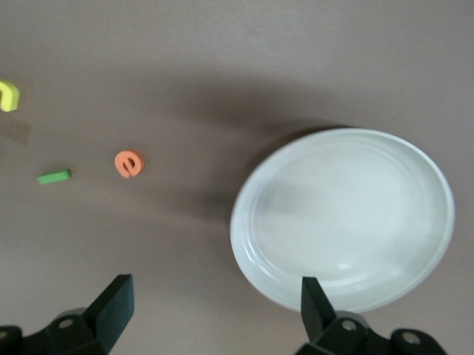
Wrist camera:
The left-right offset of the green bar with respect to the end effector is 162 millimetres to the left.
The approach depth from the fingertips to the green bar is about 124 millimetres.
The TCP, moving up or down in the tool frame to center on the green bar, needs to go 49 millimetres up.
